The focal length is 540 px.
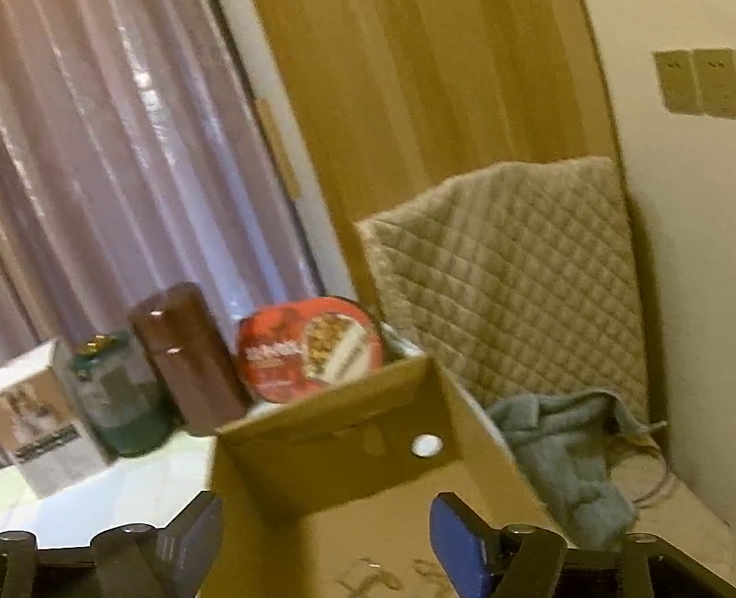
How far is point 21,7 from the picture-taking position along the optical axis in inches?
48.88

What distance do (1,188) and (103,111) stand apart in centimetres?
37.8

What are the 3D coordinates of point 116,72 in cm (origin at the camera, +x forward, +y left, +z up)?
(136.6, 69.0, 66.4)

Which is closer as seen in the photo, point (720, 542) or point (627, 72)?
point (720, 542)

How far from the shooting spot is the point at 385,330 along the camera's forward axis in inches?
31.07

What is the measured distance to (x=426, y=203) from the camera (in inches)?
30.43

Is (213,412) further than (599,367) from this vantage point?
No

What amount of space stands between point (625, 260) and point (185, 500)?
73.3cm

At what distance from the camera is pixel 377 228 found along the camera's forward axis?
758 mm

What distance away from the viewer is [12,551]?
70 mm

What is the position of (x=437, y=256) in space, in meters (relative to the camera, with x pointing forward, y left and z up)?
(0.781, -0.099, 0.060)

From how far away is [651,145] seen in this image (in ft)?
2.528

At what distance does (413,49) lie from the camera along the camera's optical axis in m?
0.743

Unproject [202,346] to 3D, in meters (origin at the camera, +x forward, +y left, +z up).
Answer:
(0.709, 0.219, -0.060)

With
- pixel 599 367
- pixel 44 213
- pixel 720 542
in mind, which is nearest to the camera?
pixel 720 542

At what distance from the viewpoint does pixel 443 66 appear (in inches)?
29.88

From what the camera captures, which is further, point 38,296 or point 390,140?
point 38,296

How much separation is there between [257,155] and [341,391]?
118.3 centimetres

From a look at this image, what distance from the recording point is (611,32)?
0.743 m

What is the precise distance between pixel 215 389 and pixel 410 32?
57.5 cm

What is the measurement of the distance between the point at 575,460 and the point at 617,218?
0.387 metres

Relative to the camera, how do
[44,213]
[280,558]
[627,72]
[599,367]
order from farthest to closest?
[44,213], [599,367], [627,72], [280,558]

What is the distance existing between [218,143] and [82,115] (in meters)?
0.414
